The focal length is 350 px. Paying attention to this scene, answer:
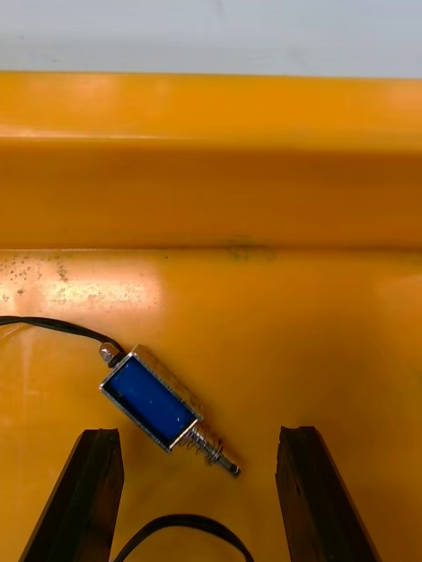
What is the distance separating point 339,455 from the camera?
0.399 ft

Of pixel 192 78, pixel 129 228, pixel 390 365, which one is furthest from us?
pixel 390 365

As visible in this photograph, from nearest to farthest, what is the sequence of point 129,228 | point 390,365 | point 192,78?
1. point 192,78
2. point 129,228
3. point 390,365

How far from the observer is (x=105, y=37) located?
5.54 inches

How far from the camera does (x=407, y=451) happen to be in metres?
0.12

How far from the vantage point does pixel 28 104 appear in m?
0.06

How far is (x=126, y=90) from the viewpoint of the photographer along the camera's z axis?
0.211 feet

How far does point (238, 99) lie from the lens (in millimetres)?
65

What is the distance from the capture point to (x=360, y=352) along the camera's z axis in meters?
0.13

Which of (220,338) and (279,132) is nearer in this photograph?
(279,132)

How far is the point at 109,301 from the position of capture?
0.407 feet

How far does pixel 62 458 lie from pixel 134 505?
0.03 m

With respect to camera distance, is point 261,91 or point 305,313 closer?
point 261,91

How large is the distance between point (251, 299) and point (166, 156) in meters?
0.07

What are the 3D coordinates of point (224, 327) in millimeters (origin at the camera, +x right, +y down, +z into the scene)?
(5, 16, 125)

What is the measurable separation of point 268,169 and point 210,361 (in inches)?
2.85

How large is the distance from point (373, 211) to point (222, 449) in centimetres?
8.9

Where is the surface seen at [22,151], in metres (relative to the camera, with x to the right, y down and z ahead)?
(-0.036, -0.025, 0.065)

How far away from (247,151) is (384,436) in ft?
0.36

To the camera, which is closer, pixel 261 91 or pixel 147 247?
pixel 261 91

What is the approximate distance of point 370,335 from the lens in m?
0.13

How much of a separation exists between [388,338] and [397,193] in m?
0.06

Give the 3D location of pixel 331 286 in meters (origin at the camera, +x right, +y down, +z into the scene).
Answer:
(0.044, 0.002, 0.130)
